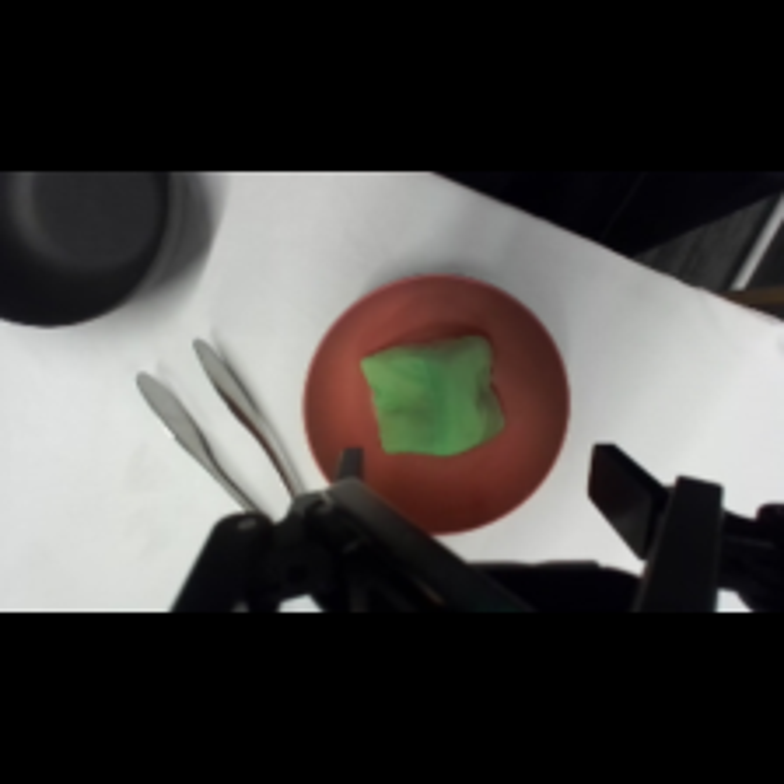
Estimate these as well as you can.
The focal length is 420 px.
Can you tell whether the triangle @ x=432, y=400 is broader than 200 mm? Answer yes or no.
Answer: No
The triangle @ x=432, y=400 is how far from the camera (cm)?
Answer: 29.6 cm
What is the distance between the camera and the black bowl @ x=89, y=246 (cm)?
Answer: 31.2 cm
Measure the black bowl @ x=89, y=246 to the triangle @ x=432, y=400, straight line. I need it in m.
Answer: 0.277 m
